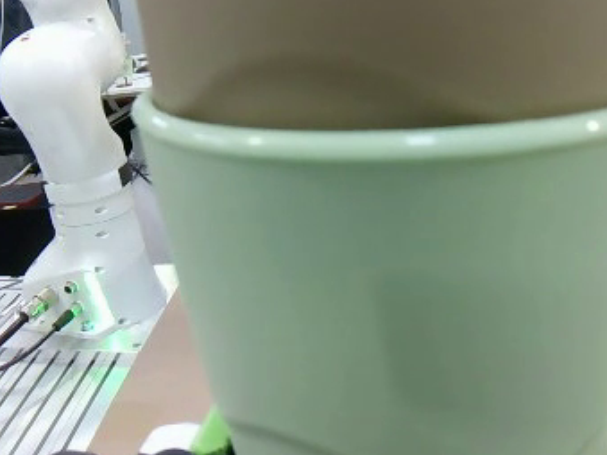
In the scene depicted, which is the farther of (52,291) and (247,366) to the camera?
(52,291)

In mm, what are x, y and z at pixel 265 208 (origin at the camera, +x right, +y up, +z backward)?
(-4, 2, -65)

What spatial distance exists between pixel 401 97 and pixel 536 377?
37 millimetres

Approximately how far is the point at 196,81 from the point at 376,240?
26 millimetres

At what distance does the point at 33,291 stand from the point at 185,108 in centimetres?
84.2

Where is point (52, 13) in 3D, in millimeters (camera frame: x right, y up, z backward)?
(-312, 252, -714)

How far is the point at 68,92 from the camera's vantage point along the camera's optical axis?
0.683 metres

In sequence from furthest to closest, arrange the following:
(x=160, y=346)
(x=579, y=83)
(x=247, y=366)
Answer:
(x=160, y=346) → (x=247, y=366) → (x=579, y=83)

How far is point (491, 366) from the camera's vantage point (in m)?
0.068

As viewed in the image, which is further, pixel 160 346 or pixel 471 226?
pixel 160 346

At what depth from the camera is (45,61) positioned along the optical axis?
0.655 m

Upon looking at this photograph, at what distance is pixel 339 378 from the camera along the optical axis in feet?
0.239

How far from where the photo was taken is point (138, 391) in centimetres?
48.6

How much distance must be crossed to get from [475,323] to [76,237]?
80.1 cm

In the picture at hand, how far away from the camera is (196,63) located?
0.067 meters

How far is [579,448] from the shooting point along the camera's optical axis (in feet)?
0.263

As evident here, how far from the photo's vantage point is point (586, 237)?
0.063 m

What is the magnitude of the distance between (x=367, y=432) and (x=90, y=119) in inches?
28.51

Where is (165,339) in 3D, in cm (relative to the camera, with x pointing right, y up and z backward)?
(-12.2, -9.9, -55.2)

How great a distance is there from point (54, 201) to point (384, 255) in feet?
2.629

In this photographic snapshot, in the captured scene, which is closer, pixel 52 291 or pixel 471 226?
pixel 471 226

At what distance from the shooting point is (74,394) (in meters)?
0.718

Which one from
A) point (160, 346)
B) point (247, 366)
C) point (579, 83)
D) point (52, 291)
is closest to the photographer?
point (579, 83)
